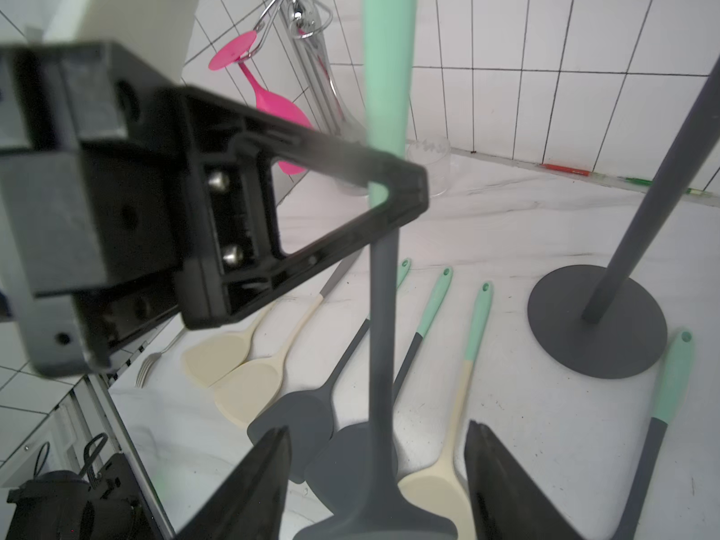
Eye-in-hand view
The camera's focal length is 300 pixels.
**Question:** the depth at pixel 309,441?
**Answer:** Its depth is about 0.374 m.

**Question:** Along the viewing direction, how far away is pixel 229,259?
**Answer:** The depth is 0.099 m.

**Question:** How far is pixel 433,274 from me, looking through this camera?
**Answer:** The camera is 0.464 m from pixel 433,274.

**Question:** Looking at this photo, would you say pixel 611,170 is nearer to the camera than pixel 171,278? Return a boolean.
**Answer:** false

**Question:** Out of pixel 502,434 and pixel 374,70, which one is the farther away?
**Answer:** Pixel 502,434 is deeper.

**Question:** What is the direct line distance between pixel 433,274 and pixel 309,441?
**Answer:** Roughly 0.274 m in a straight line.

**Question:** Estimate, in the real 3D scene, the distance from pixel 502,434 to pixel 171,278.
**Answer:** About 0.358 m, straight-line.

